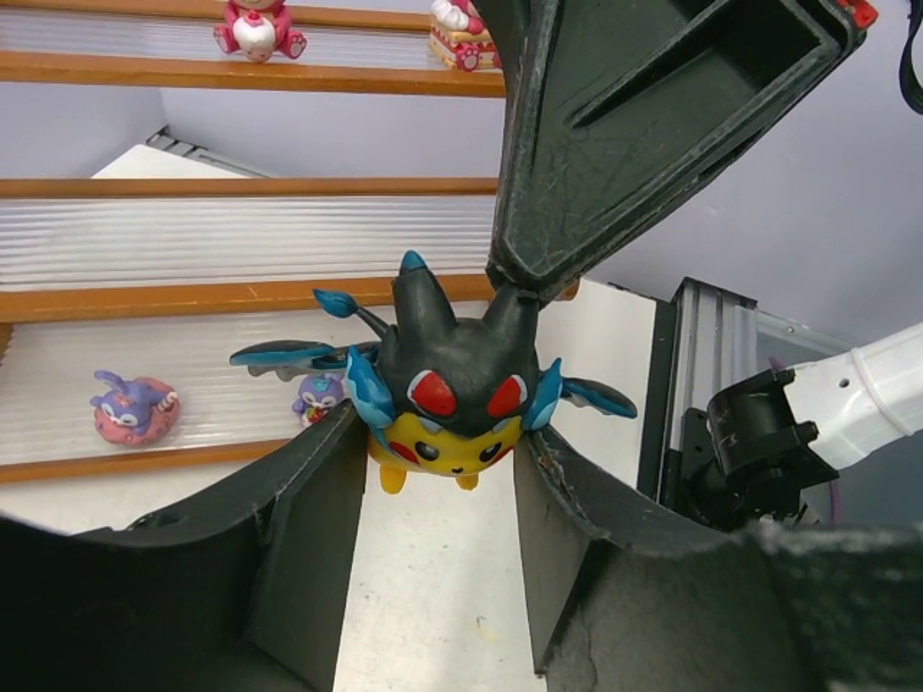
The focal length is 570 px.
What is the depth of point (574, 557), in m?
0.068
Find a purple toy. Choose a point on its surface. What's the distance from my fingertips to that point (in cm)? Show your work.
Where the fingertips would meet: pixel (439, 417), depth ≈ 14.9 cm
Purple toy: pixel (136, 414), depth ≈ 43.2 cm
Forward = object depth − fingertip depth = 43.2 − 14.9 = 28.3 cm
Right of the fingertips ≈ -24.2 cm
Down from the fingertips ≈ 3.0 cm
Distance = √(forward² + right² + down²) = √(28.3² + (-24.2)² + 3.0²) = 37.4 cm
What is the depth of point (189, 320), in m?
0.555
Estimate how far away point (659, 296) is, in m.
0.735
